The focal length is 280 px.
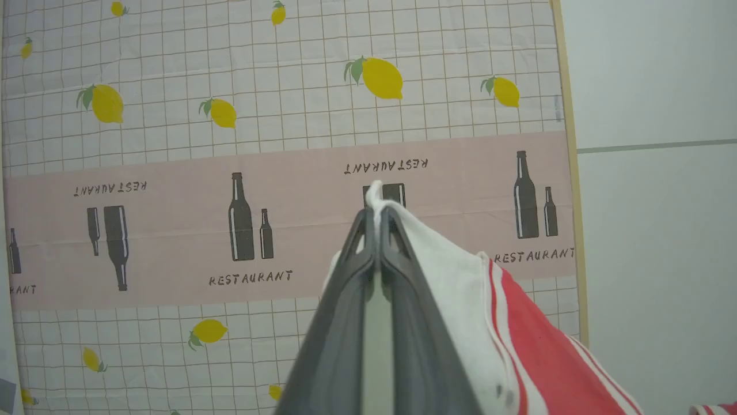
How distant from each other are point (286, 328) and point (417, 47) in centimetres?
64.5

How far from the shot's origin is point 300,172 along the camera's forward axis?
582 millimetres

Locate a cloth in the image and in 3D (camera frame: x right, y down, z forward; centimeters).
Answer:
[287, 127], at (-16.4, -14.6, 58.3)

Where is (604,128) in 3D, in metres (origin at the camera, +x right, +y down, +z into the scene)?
(0.545, -0.157, 0.627)

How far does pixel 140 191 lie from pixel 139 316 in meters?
0.265

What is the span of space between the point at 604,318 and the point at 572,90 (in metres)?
0.516

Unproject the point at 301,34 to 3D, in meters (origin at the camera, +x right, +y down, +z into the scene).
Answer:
(-0.136, -0.340, 0.583)

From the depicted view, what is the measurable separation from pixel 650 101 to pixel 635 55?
11.8cm

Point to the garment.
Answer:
(460, 294)

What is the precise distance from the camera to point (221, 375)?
1.888 feet

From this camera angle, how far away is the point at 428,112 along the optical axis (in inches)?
23.03

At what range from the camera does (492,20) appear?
58.6 cm

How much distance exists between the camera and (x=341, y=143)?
583mm

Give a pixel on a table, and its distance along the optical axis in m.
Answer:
[566, 173], 0.585 m

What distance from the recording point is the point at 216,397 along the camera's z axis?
574 millimetres

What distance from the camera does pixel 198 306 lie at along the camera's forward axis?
0.579 m

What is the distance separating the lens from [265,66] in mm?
582
